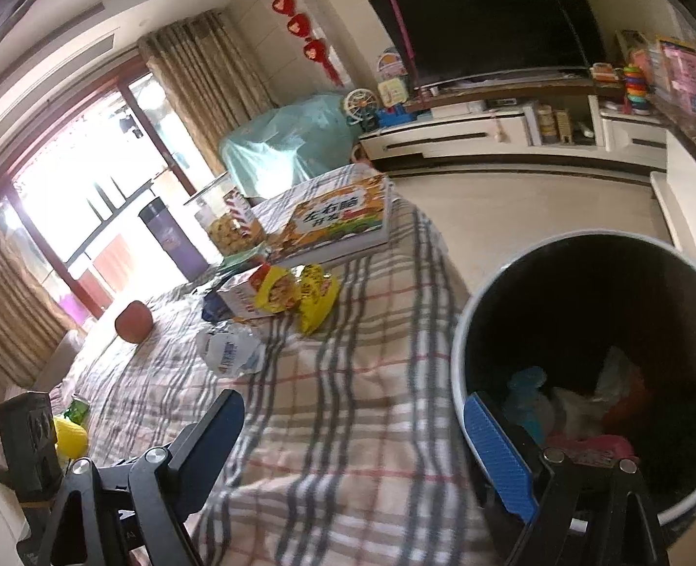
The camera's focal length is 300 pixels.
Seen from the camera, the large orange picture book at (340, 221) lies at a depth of 37.7 cm.
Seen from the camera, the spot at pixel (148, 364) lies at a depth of 39.8 cm.
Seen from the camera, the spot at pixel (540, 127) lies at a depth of 114.7 cm.
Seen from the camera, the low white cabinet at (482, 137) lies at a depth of 138.2 cm.
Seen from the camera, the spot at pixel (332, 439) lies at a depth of 18.2 cm.
